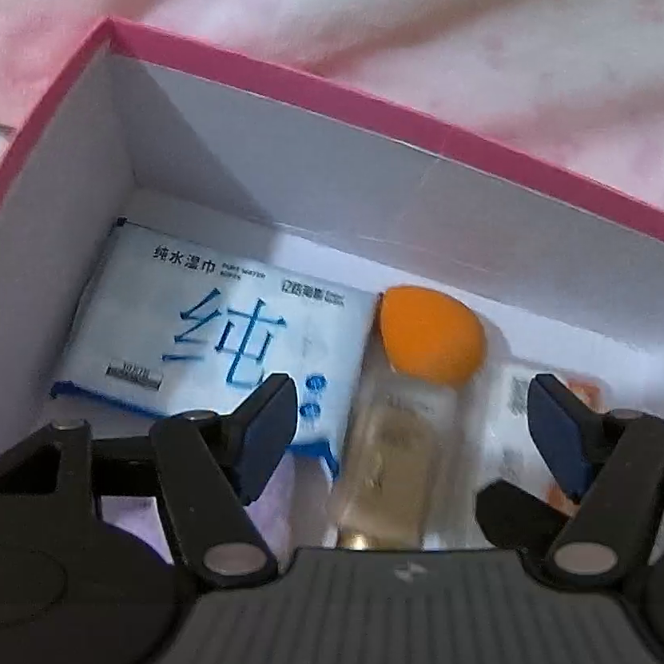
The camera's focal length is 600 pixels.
To slide the pink box at 220,149 away from the centre of the photo, which side of it should I push, right or left?
Answer: right
Would someone who claims the pink box at 220,149 lies right of the image centre be mistaken?
Answer: yes
After a vertical flip (top swapped with bottom), which half of the image would the orange ball be in, left or right?
Answer: right
